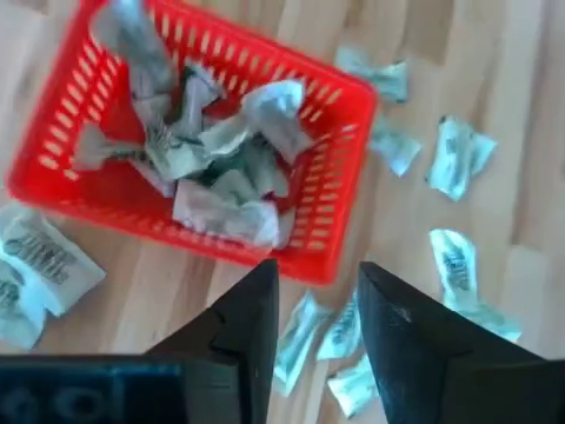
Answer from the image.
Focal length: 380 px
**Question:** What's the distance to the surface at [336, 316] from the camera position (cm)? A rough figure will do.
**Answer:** roughly 25 cm

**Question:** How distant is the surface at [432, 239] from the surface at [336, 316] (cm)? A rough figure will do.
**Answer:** roughly 9 cm

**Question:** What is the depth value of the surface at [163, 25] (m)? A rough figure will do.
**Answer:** roughly 0.20 m

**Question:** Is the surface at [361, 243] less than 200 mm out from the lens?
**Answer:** no

